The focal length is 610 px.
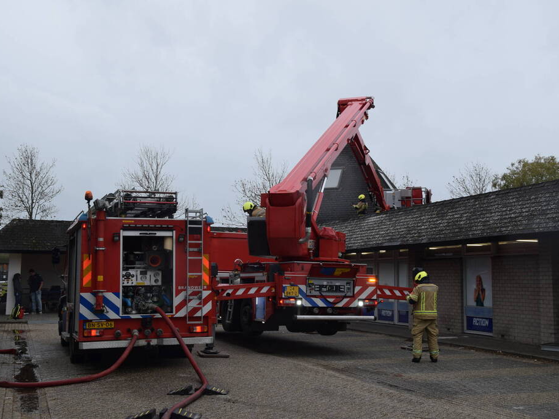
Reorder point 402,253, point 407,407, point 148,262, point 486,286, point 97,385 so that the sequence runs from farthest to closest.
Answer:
1. point 402,253
2. point 486,286
3. point 148,262
4. point 97,385
5. point 407,407

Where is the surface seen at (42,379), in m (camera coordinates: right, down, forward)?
(-3.64, 2.61, 9.47)

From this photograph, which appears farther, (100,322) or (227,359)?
(227,359)

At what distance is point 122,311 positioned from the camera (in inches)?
401

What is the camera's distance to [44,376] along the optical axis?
9.69 m

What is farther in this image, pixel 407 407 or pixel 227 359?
pixel 227 359

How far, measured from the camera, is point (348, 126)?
14.5m

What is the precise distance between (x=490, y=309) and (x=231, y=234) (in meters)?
6.93

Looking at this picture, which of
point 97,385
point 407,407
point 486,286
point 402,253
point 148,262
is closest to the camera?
point 407,407

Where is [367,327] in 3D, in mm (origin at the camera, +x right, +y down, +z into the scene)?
(2687, 3607, 18750)

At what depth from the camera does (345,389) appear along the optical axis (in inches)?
341

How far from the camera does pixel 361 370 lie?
10.6m

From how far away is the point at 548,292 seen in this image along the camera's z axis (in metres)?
13.2

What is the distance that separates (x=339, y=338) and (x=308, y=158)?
17.5 ft

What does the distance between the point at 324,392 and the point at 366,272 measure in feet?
16.7

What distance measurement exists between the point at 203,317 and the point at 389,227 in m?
9.36

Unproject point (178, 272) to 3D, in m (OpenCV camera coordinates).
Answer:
(-1.72, 1.07, 10.44)

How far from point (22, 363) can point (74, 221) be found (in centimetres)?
281

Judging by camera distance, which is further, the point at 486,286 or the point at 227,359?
the point at 486,286

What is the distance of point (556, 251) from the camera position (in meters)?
13.2

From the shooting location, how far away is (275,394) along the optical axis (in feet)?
27.0

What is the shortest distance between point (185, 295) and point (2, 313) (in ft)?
59.6

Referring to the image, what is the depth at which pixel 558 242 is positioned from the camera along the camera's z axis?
13233 mm
